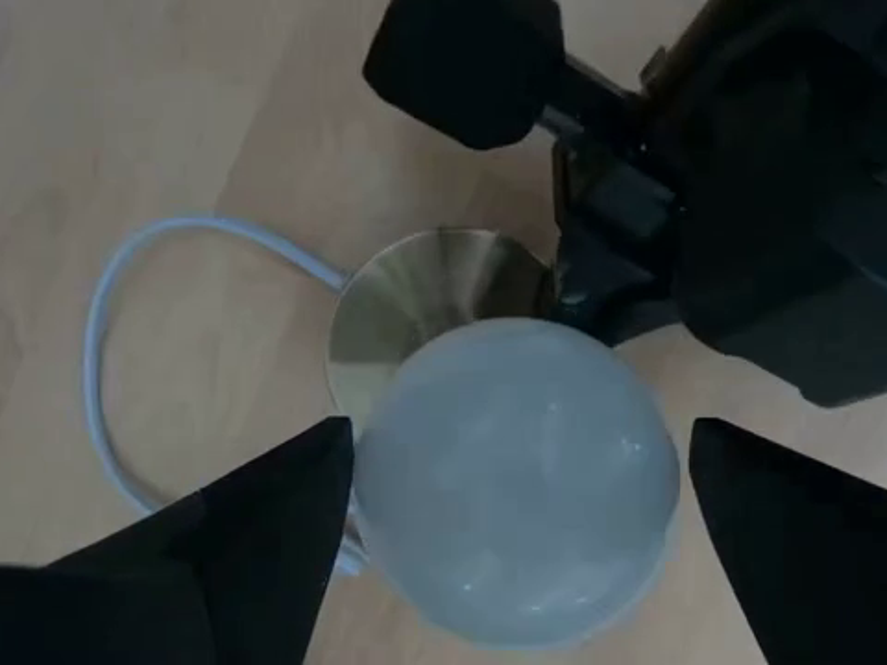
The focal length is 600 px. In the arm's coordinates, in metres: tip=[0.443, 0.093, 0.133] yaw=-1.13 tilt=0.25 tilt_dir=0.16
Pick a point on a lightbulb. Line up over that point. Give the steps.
Lightbulb: at (518, 470)
Spot straight below the gripper: (520, 438)
Error right in the picture ~ -0.002 m
Error up in the picture ~ -0.002 m
Picture right, in the arm's axes = (cos(yaw), sin(yaw)) = (cos(-1.13), sin(-1.13)) = (0.427, -0.904)
Picture up, in the arm's axes = (-sin(yaw), cos(yaw)) = (0.904, 0.427)
Move = error right * picture right + error up * picture up = -0.002 * (0.427, -0.904) + (-0.002) * (0.904, 0.427) = (-0.003, 0.001) m
Goal = tip + move = (0.443, 0.093) + (-0.003, 0.001) = (0.440, 0.094) m
Distance to move = sqrt((-0.003)**2 + 0.001**2) = 0.003 m
Lined up to begin with (within 0.02 m)? 0.003 < 0.02, so yes
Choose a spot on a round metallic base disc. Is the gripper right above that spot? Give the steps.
Round metallic base disc: at (451, 278)
Spot straight below the gripper: (520, 438)
Error right in the picture ~ -0.006 m
Error up in the picture ~ 0.026 m
Picture right, in the arm's axes = (cos(yaw), sin(yaw)) = (cos(-1.13), sin(-1.13)) = (0.427, -0.904)
Picture up, in the arm's axes = (-sin(yaw), cos(yaw)) = (0.904, 0.427)
Move = error right * picture right + error up * picture up = -0.006 * (0.427, -0.904) + 0.026 * (0.904, 0.427) = (0.021, 0.017) m
Goal = tip + move = (0.443, 0.093) + (0.021, 0.017) = (0.464, 0.110) m
Distance to move = sqrt(0.021**2 + 0.017**2) = 0.027 m
Lined up (within 0.02 m)? 0.027 >= 0.02, so no
